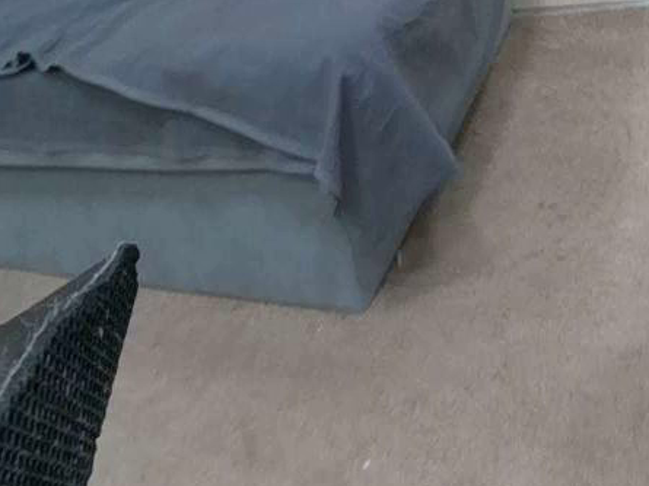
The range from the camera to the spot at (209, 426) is 83.7 cm.
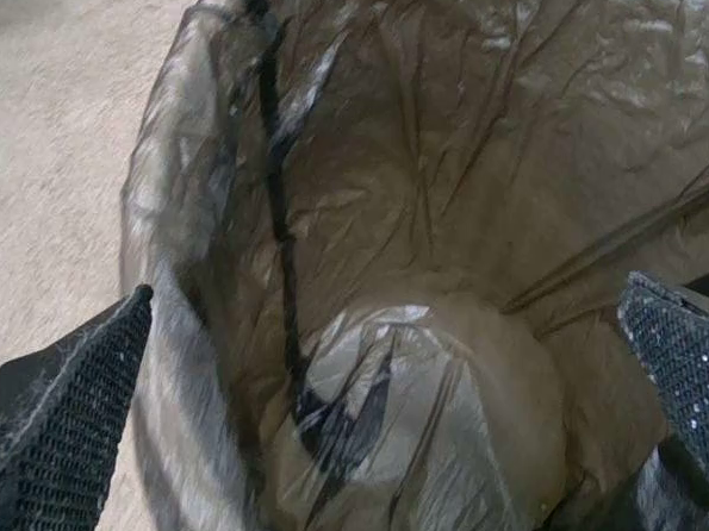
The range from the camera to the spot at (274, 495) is 37.6 cm.
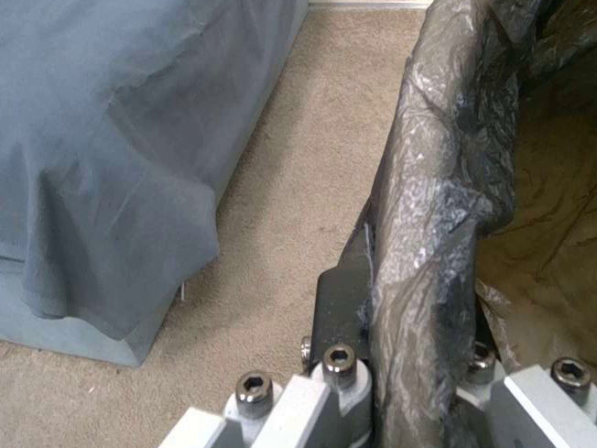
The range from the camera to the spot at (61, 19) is 44.9 cm.
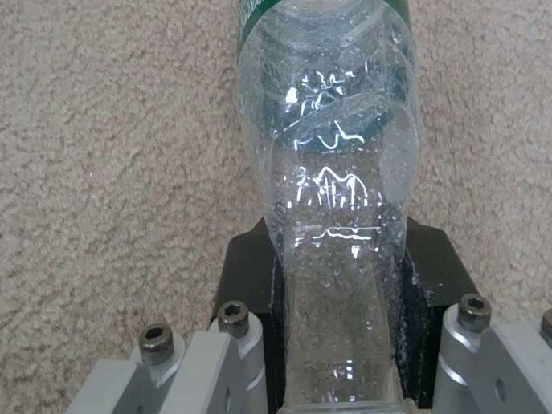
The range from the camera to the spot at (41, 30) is 18.1 cm.
